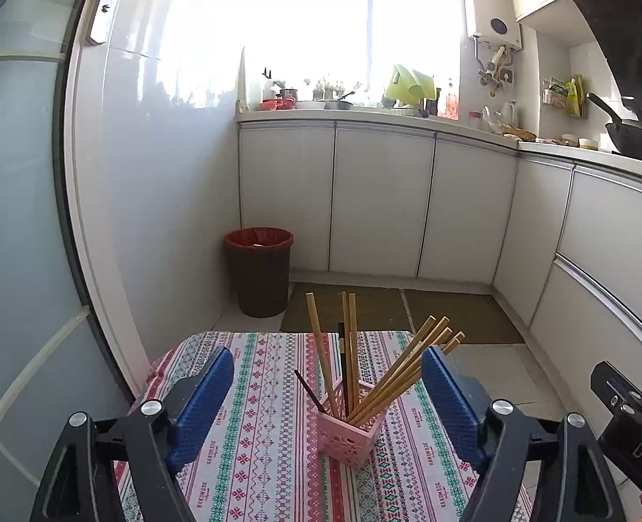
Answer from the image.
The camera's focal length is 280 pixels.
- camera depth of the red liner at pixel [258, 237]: 1200 mm.
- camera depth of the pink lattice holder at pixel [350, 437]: 289 mm.
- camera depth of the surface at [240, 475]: 297 mm.
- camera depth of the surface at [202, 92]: 743 mm.
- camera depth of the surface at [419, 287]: 1292 mm.
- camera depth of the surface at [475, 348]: 926 mm.
